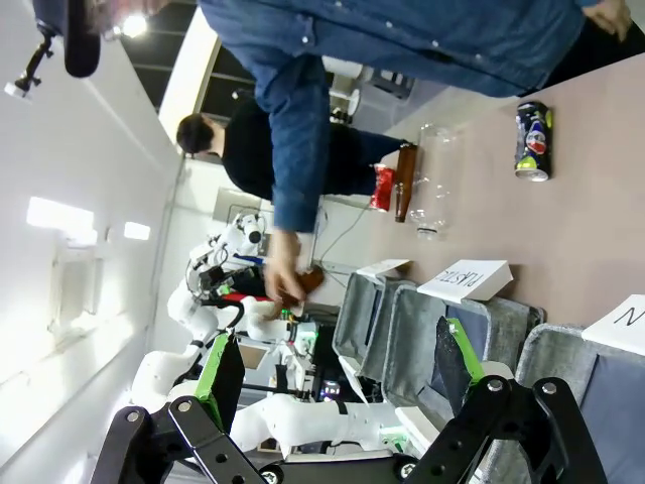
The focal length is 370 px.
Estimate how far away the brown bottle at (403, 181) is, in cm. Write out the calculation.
Physical size: about 19.7 cm
Opposite edges: (399, 222), (408, 144)
Size in pixels = sqrt((408 - 399)^2 + (222 - 144)^2) = 79 px
Distance = focal length * physical size / size in pixels = 370 * 19.7 / 79 = 92.3 cm
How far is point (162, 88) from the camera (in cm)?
483.6
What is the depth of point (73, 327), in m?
2.496
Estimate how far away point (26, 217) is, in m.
1.730
